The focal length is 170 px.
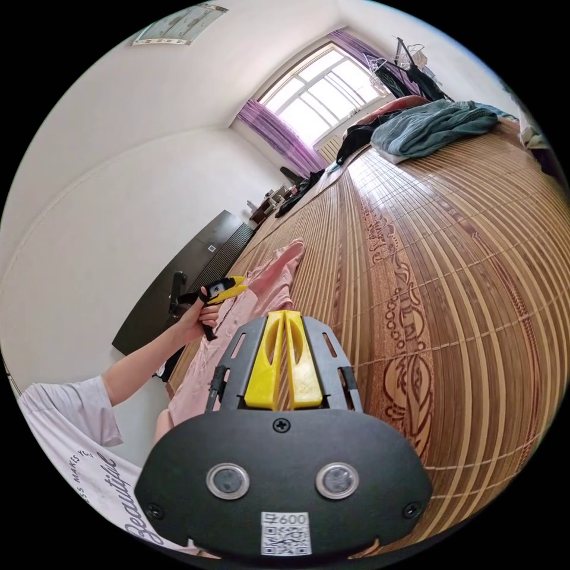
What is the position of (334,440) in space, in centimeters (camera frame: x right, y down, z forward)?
(1.4, 4.3, 3.6)

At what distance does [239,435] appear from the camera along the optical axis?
0.038m

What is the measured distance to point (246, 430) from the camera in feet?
0.130

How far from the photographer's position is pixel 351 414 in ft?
0.144

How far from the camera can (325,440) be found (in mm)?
37

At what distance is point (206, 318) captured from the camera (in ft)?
1.226

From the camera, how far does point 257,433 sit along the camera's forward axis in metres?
0.039

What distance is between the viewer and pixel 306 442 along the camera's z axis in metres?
0.036

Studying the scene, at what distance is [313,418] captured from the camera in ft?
0.144

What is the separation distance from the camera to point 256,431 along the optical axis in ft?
0.130
